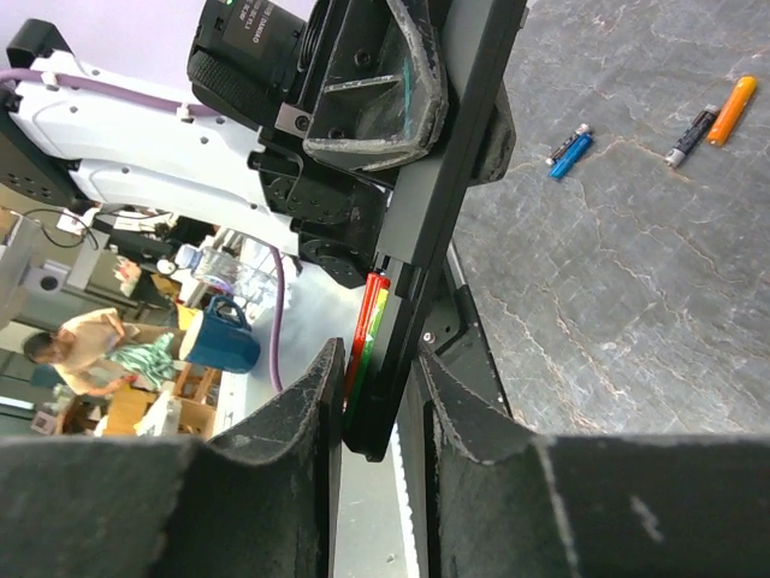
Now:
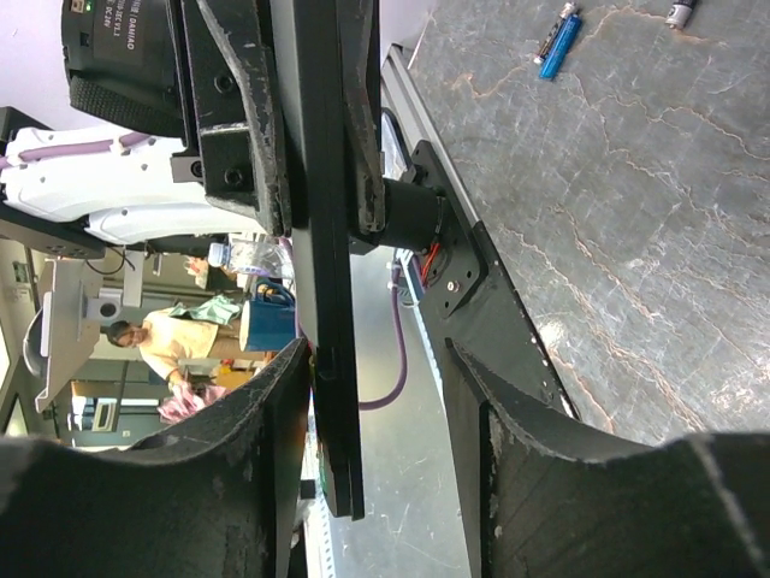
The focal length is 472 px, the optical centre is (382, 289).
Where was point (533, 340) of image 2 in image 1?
[500, 399]
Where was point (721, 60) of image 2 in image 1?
[703, 199]
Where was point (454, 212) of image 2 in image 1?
[443, 271]
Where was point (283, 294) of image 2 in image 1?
[237, 313]
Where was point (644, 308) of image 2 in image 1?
[611, 386]
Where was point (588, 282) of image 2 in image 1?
[563, 355]
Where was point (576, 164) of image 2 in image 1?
[568, 253]
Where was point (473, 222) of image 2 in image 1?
[459, 284]
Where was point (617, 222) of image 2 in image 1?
[598, 308]
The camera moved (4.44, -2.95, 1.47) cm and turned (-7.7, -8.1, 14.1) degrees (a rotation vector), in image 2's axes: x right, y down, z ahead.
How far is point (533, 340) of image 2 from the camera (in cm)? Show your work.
Match in image 1: (500, 399)
Lens distortion: small
Corrected for the turn = (500, 399) rotated by (7.7, 8.1, -14.1) degrees = (587, 297)
Disparity in x = 587 − 533 = 54 px
Pixels from centre = 587 − 382 = 205 px
Depth = (focal length × move right − pixels from centre × move ahead) ÷ disparity = (472 × 4.44 − 205 × 1.47) ÷ 54 = (2095.68 − 301.35) ÷ 54 = 1794.33 ÷ 54 = 33.2 cm
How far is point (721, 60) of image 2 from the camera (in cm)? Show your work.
Match in image 1: (703, 199)
Lens distortion: small
Corrected for the turn = (703, 199) rotated by (7.7, 8.1, -14.1) degrees = (784, 18)
Disparity in x = 784 − 721 = 63 px
Pixels from centre = 784 − 382 = 402 px
Depth = (focal length × move right − pixels from centre × move ahead) ÷ disparity = (472 × 4.44 − 402 × 1.47) ÷ 63 = (2095.68 − 590.94) ÷ 63 = 1504.74 ÷ 63 = 23.9 cm
